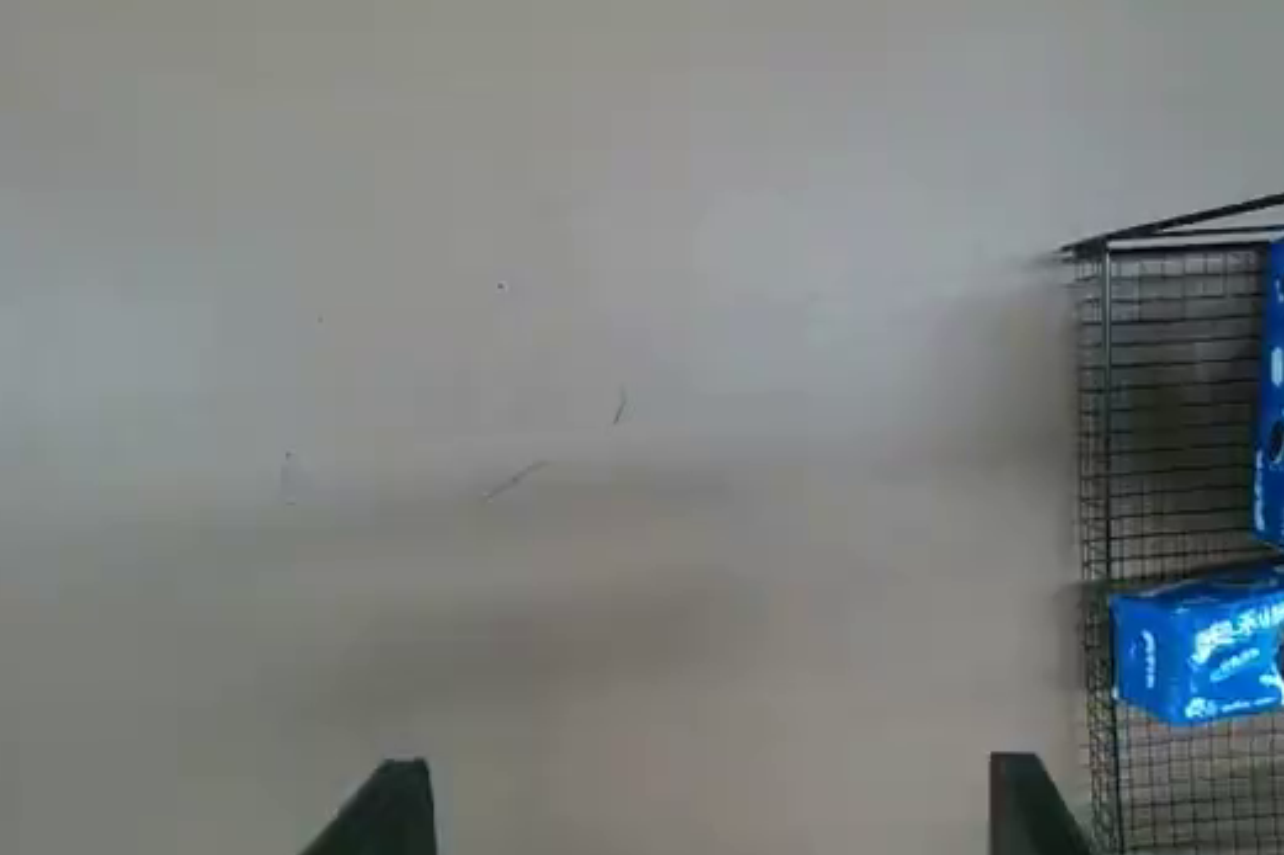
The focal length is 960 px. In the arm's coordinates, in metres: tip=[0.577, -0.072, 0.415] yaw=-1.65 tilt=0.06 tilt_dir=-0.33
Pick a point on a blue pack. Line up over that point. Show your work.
Blue pack: pixel (1258, 636)
Spot straight below the gripper: (749, 485)
Offset right in the picture ≈ 0.254 m
Offset up in the picture ≈ -0.069 m
Picture right, in the arm's axes = (cos(yaw), sin(yaw)) = (cos(-1.65), sin(-1.65)) = (-0.079, -0.997)
Picture up, in the arm's axes = (-sin(yaw), cos(yaw)) = (0.997, -0.079)
Move = offset right × picture right + offset up × picture up = 0.254 × (-0.079, -0.997) + (-0.069) × (0.997, -0.079) = (-0.089, -0.248) m
Goal = tip + move = (0.577, -0.072) + (-0.089, -0.248) = (0.488, -0.320) m
Distance to move = √((-0.089)² + (-0.248)²) = 0.263 m
Lined up before the move (within 0.02 m)? 0.263 ≥ 0.02, so no
